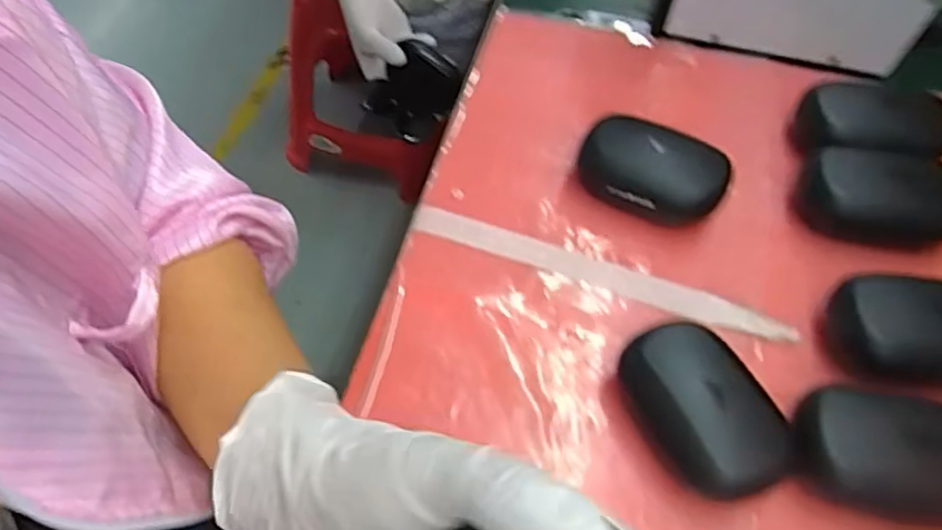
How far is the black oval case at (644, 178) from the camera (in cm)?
40.7
